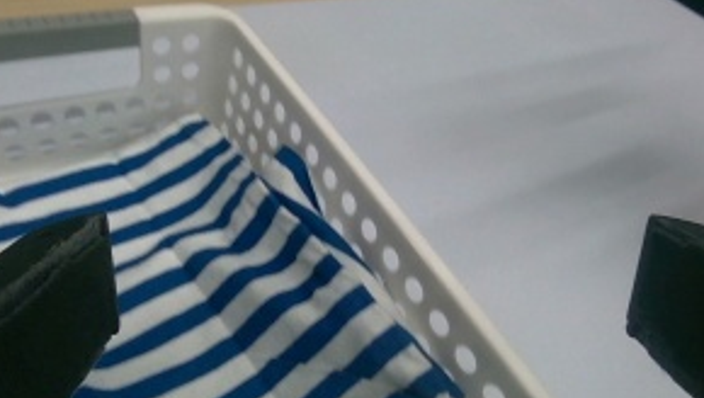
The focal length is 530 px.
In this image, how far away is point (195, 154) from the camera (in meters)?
0.252

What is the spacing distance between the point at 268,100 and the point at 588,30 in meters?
0.429

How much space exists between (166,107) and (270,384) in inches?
5.90

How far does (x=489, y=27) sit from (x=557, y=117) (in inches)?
4.93

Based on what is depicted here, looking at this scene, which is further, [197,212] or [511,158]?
[511,158]

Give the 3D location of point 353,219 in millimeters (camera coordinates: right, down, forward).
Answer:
(0, 8, 205)

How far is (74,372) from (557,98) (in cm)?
42.7

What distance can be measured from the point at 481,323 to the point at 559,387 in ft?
0.375

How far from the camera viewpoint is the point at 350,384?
0.602 ft

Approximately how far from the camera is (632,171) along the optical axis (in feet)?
1.276

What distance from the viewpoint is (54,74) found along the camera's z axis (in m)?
0.306

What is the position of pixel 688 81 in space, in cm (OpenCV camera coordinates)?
(32.1, -11.3, 51.7)

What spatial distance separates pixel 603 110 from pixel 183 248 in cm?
36.4

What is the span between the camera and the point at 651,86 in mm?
489

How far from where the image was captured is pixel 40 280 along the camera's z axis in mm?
65

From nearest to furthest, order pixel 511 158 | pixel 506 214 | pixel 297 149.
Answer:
1. pixel 297 149
2. pixel 506 214
3. pixel 511 158

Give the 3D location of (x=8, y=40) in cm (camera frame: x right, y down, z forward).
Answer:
(-13.8, -6.4, 20.3)

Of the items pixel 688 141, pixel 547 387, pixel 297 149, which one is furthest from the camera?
pixel 688 141

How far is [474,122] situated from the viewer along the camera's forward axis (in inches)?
15.00

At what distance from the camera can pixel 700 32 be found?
61.0cm

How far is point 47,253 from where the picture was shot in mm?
69

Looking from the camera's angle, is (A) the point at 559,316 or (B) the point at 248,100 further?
(A) the point at 559,316

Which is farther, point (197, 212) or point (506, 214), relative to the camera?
point (506, 214)
